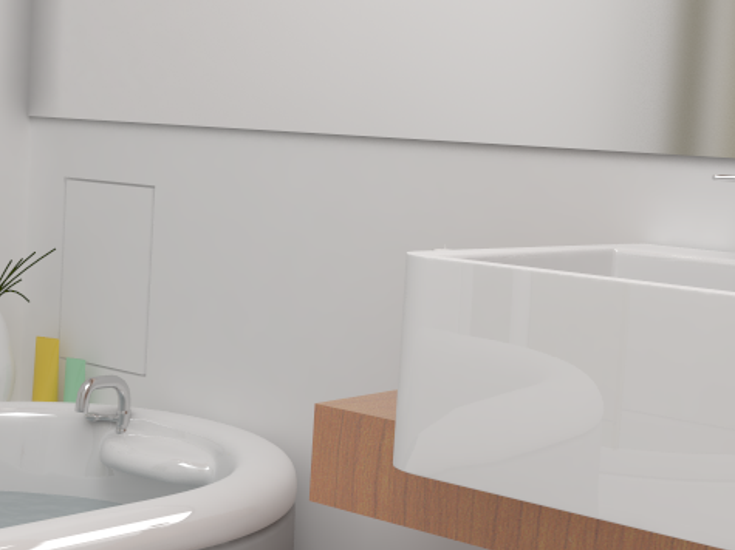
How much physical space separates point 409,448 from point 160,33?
120cm

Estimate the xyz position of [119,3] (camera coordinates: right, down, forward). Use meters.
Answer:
(-0.43, -0.47, 2.40)

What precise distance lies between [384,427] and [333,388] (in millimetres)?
521

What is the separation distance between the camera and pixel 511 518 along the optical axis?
59.7 inches

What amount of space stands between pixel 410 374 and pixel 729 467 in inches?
13.5

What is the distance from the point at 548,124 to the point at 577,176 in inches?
3.3

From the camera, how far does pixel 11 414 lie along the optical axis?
2262 mm

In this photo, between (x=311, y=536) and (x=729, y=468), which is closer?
(x=729, y=468)

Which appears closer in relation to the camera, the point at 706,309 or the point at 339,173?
the point at 706,309

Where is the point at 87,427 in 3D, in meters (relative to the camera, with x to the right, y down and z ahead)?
(-0.46, 0.25, 2.27)

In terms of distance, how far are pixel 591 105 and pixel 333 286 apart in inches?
20.7

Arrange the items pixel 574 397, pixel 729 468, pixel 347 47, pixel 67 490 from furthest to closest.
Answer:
pixel 67 490, pixel 347 47, pixel 574 397, pixel 729 468

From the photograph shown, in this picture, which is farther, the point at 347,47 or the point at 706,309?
the point at 347,47

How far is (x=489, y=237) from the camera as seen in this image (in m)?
1.95

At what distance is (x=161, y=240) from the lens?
2.37 meters

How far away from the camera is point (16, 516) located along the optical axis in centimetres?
211

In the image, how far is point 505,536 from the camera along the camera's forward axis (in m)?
1.52

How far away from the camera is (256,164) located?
223 centimetres

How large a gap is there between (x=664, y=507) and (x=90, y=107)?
1.56 metres

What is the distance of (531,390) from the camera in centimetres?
127

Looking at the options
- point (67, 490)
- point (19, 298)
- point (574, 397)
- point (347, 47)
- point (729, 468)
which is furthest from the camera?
point (19, 298)

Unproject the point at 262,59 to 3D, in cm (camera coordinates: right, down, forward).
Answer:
(-17, -35, 220)

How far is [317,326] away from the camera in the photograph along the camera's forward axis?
216 centimetres
